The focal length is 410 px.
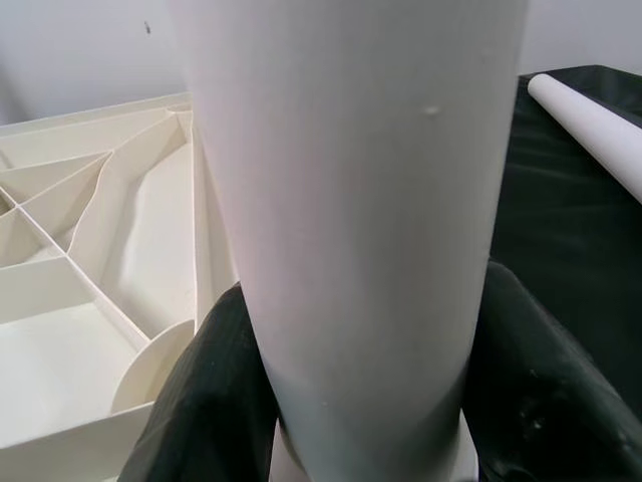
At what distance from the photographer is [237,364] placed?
0.192 ft

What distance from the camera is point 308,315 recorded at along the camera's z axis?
2.14 inches

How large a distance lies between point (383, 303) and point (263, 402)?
0.085 feet

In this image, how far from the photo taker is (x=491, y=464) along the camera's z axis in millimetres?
63

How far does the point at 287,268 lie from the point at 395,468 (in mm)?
37

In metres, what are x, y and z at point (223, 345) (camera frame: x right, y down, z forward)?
(-0.015, 0.016, 0.060)

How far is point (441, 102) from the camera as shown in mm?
52

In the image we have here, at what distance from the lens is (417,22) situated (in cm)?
4.8

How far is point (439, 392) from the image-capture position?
0.060 m

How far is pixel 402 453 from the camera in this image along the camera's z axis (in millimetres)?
61

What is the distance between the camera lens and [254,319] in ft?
0.200

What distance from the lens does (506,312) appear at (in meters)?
0.061

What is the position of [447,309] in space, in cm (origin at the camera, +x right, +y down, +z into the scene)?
(1.7, 1.0, 5.4)

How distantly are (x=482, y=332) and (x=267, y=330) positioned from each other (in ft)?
0.105

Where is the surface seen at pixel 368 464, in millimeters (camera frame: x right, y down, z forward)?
(7, 35, 62)
